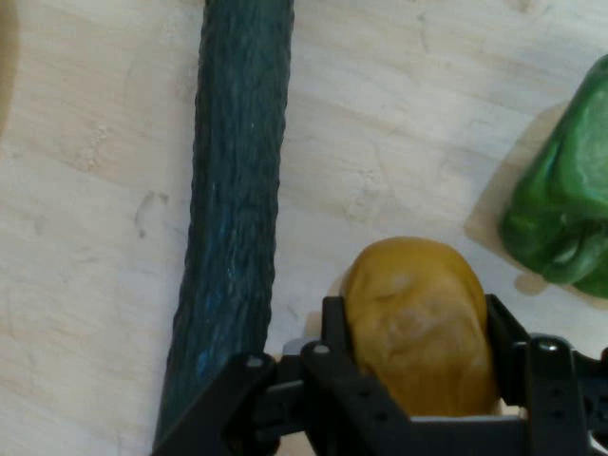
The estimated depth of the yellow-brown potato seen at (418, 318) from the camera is 15.8cm.
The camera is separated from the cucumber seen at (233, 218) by 21.5cm.
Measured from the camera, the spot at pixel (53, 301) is 24.4cm away.
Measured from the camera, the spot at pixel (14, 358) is 23.9cm away.
